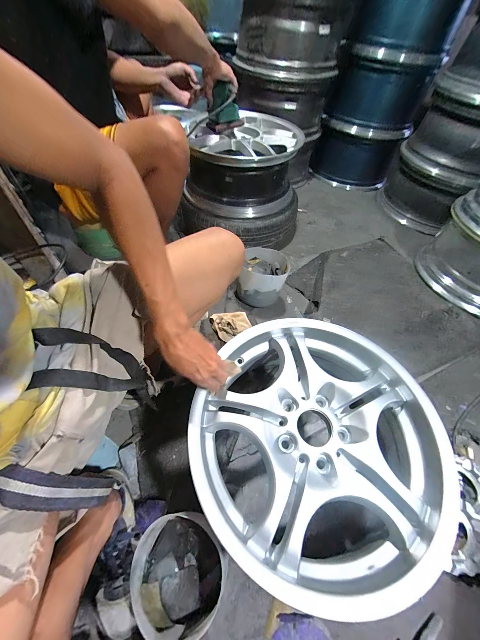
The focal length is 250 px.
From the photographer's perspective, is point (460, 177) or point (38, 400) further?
point (460, 177)

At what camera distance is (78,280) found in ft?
1.368

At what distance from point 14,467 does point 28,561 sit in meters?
0.102

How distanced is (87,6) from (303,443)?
3.125ft

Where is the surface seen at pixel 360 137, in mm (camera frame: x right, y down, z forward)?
(677, -1031, 1397)

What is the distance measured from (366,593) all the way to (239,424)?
0.273 m

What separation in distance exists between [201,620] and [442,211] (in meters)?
1.619

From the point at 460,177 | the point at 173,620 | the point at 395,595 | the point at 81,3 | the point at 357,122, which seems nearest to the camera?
the point at 395,595

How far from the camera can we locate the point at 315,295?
89.7 centimetres

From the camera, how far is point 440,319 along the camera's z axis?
2.844 ft

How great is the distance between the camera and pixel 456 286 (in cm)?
92.3

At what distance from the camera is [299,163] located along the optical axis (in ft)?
4.825

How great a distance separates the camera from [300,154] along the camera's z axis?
4.687ft

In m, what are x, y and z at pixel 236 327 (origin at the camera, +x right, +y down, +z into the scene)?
(-0.012, 0.024, 0.792)

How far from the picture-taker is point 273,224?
0.970 meters

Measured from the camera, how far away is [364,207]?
1308mm

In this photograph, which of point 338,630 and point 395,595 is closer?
point 395,595

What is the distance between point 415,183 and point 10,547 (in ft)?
5.613

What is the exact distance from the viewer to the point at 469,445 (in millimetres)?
642

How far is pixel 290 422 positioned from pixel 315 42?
1.504m

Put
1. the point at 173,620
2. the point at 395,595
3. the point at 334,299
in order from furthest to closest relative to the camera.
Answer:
the point at 334,299, the point at 173,620, the point at 395,595

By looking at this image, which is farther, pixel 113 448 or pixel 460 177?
pixel 460 177

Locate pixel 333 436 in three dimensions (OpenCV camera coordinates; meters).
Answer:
(0.178, 0.221, 0.469)
